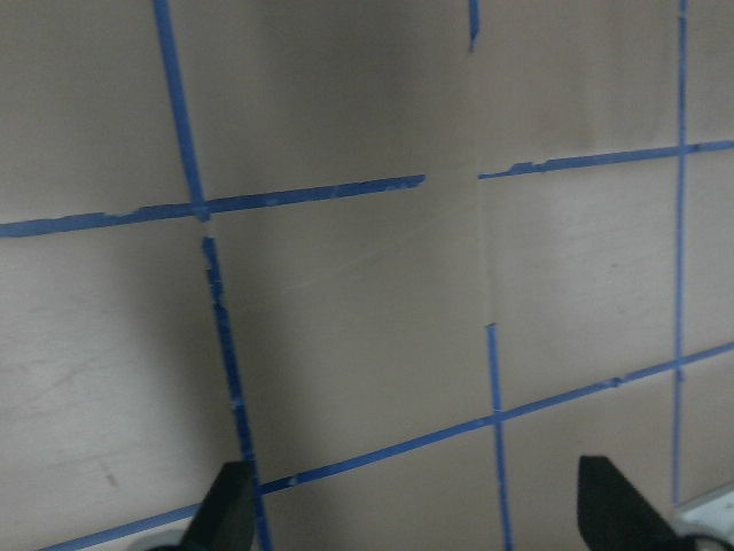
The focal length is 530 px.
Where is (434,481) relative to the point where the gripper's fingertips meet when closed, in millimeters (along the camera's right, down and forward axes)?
(50, 140, 356)

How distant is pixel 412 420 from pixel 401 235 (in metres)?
0.173

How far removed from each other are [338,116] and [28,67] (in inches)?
8.28

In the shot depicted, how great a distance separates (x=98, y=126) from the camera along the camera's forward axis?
1.181 feet

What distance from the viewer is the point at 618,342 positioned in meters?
0.573

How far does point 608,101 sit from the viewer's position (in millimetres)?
512

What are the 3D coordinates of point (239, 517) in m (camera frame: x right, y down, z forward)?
(-0.032, 0.059, 0.132)

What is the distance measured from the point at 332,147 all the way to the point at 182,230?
0.429 ft

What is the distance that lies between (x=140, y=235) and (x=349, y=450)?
25.4cm

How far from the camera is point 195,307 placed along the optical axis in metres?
0.405

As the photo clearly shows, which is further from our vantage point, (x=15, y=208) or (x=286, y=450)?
(x=286, y=450)

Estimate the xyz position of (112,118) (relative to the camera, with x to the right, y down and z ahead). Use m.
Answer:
(-0.175, -0.108, 0.362)

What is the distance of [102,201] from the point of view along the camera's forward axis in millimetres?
369

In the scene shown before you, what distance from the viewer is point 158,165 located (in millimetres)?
378

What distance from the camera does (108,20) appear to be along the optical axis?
0.350 metres

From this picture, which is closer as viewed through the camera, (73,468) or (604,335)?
(73,468)

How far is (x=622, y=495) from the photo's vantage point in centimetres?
12.1

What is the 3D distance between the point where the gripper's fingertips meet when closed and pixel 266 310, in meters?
0.283

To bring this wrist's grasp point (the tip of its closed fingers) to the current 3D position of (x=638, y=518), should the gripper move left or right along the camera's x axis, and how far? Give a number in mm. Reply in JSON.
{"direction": "right", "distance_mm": 44}

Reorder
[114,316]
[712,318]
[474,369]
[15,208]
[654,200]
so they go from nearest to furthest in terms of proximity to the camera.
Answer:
[15,208] < [114,316] < [474,369] < [654,200] < [712,318]

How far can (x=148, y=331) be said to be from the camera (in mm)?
396

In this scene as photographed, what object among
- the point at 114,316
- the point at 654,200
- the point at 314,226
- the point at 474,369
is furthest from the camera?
the point at 654,200

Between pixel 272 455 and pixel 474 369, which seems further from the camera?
pixel 474 369

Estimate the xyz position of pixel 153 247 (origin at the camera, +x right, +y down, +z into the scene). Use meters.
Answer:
(-0.158, -0.022, 0.387)

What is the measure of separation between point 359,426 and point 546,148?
308 millimetres

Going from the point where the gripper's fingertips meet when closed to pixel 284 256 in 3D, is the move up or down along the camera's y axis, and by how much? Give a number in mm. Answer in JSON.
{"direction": "up", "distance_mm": 74}

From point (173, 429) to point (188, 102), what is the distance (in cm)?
24.7
